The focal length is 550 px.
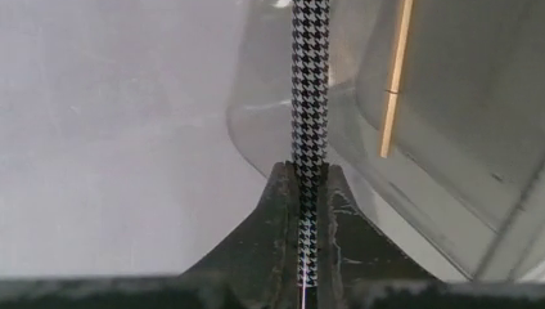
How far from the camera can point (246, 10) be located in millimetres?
498

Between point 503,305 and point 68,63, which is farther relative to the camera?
point 68,63

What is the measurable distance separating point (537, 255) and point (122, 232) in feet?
0.946

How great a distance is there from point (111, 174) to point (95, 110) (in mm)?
49

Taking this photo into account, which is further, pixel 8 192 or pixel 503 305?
pixel 8 192

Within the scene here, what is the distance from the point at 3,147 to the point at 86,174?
58 mm

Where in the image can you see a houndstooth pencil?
[311, 72]

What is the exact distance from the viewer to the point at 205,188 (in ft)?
1.541

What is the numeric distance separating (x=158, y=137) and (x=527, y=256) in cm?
28.7

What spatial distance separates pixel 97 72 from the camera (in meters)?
0.419

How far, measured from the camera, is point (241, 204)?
0.491 m

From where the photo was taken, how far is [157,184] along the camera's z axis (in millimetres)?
445

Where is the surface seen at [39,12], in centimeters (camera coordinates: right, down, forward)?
(-16.4, -10.1, 39.6)

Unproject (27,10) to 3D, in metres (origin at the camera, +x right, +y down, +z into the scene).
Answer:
(-0.170, -0.101, 0.391)

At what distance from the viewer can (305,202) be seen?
0.379ft

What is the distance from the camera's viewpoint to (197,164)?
466 millimetres

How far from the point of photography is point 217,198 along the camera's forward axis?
18.78 inches

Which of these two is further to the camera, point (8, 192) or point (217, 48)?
point (217, 48)
